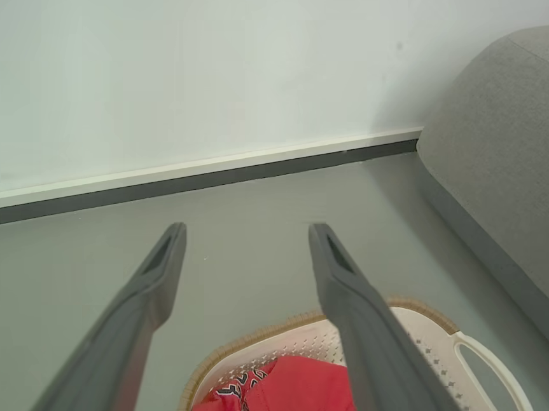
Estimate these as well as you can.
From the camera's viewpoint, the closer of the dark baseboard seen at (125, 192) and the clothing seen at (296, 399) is the clothing.
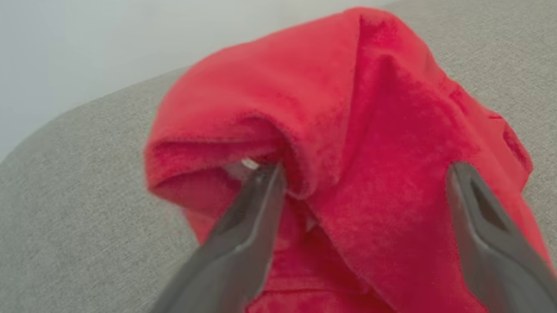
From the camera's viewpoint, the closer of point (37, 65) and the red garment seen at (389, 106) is the red garment seen at (389, 106).
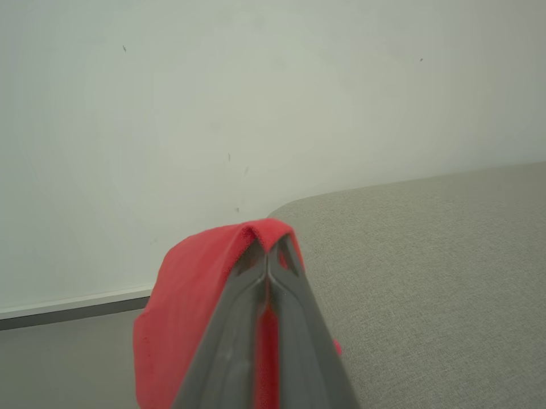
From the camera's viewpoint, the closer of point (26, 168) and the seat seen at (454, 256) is the seat seen at (454, 256).
